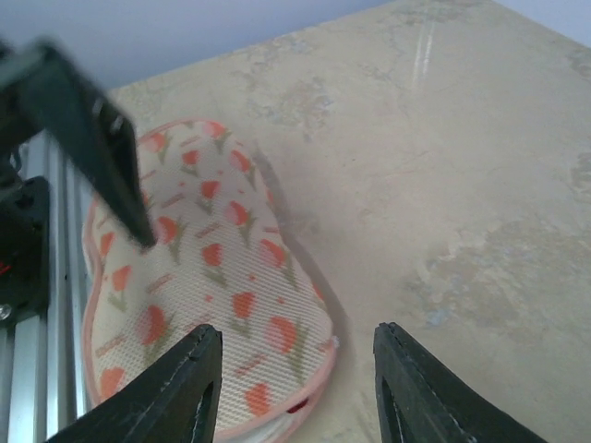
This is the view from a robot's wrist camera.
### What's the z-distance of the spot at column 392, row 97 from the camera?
I'd say 487 mm.

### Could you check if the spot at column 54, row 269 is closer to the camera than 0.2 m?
No

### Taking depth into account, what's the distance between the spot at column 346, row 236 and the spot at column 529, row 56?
Around 407 mm, point to point.

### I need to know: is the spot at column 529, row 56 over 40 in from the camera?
No

